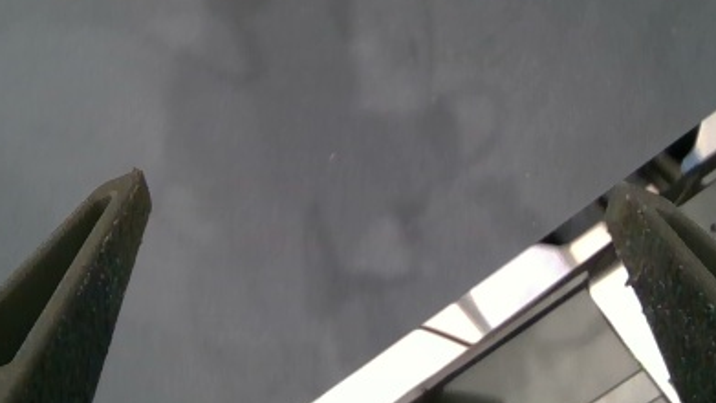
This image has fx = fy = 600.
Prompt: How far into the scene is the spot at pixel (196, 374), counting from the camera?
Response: 31.0 cm

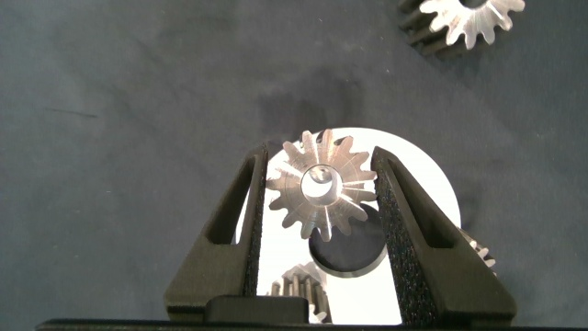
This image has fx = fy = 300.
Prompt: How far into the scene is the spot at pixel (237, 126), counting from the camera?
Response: 17.6 cm

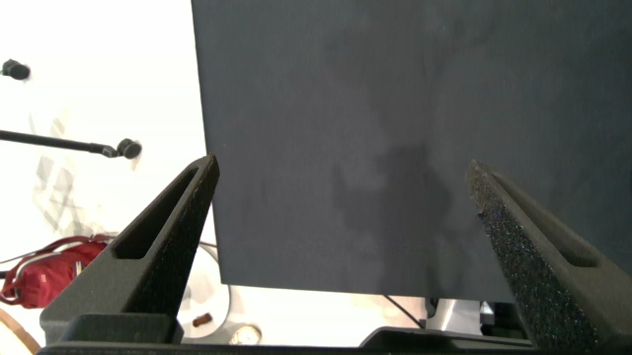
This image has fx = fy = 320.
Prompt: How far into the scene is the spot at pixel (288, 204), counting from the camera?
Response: 41.1 cm

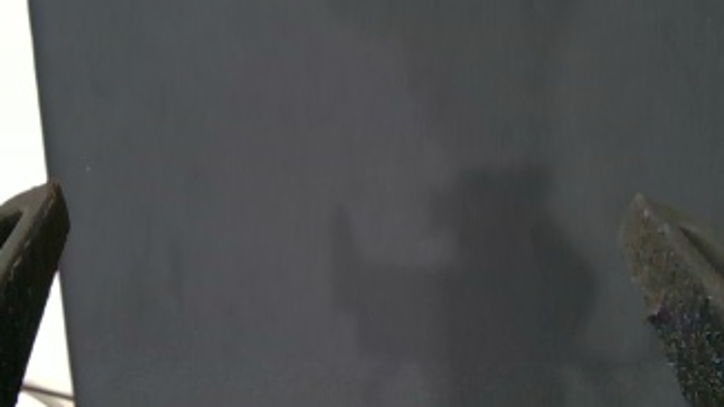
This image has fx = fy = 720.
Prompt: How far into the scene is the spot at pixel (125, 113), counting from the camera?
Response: 40.5 cm

